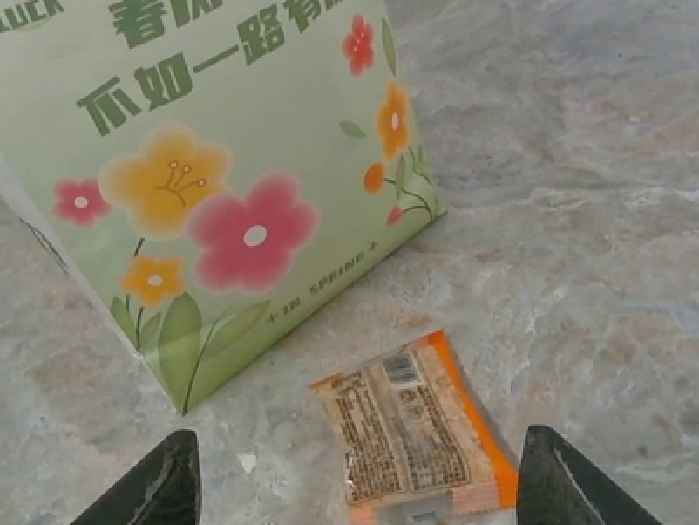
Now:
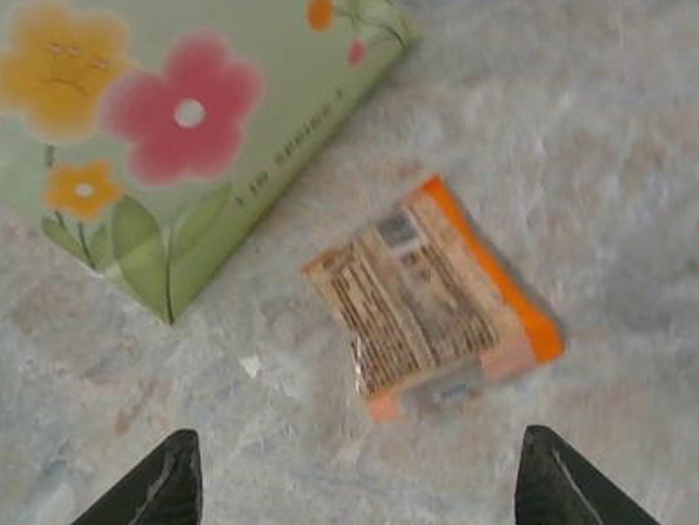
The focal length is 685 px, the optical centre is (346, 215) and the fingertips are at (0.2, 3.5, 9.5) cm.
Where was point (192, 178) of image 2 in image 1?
[241, 290]
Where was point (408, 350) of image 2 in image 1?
[393, 469]
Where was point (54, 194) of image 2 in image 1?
[131, 279]
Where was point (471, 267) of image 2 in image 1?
[458, 413]
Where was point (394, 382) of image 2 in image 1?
[376, 496]
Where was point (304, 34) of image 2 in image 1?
[358, 192]
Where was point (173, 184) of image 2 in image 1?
[225, 291]
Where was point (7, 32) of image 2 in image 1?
[145, 146]
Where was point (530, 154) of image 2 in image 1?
[523, 329]
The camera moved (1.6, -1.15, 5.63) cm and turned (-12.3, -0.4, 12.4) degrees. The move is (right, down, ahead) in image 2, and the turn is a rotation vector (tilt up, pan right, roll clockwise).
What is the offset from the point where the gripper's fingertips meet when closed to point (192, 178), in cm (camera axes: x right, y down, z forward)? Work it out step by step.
In image 1: (241, 290)
Lens distortion: small
Corrected for the turn = (241, 290) rotated by (12.3, 0.4, -12.4) degrees = (249, 164)
Parallax in x = 249 - 192 = 57 px
Pixels from centre = 249 - 346 = -97 px
Depth = (focal length * move right - pixels from centre * move ahead) / parallax = (685 * 1.6 - (-97) * 5.63) / 57 = (1096 - (-546.11)) / 57 = 1642.11 / 57 = 28.8 cm
Right of the camera = (x - centre x) * depth / focal length = (192 - 346) * 28.8 / 685 = -6.5 cm
Down from the camera = (y - centre y) * depth / focal length = (178 - 215) * 28.8 / 685 = -1.6 cm
Offset = (right, down, depth) - fingertips = (-6.5, -1.6, 28.8) - (0.2, 3.5, 9.5) = (-6.7, -5.1, 19.3) cm
Between the fingers? no
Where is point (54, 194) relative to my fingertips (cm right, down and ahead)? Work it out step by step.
In image 1: (131, 279)
Lens distortion: small
Corrected for the turn = (131, 279) rotated by (12.3, 0.4, -12.4) degrees = (140, 177)
Parallax in x = 140 - 54 = 86 px
Pixels from centre = 140 - 346 = -206 px
Depth = (focal length * move right - pixels from centre * move ahead) / parallax = (685 * 1.6 - (-206) * 5.63) / 86 = (1096 - (-1159.78)) / 86 = 2255.78 / 86 = 26.2 cm
Right of the camera = (x - centre x) * depth / focal length = (54 - 346) * 26.2 / 685 = -11.2 cm
Down from the camera = (y - centre y) * depth / focal length = (194 - 215) * 26.2 / 685 = -0.8 cm
Offset = (right, down, depth) - fingertips = (-11.2, -0.8, 26.2) - (0.2, 3.5, 9.5) = (-11.4, -4.3, 16.7) cm
Between the fingers? no
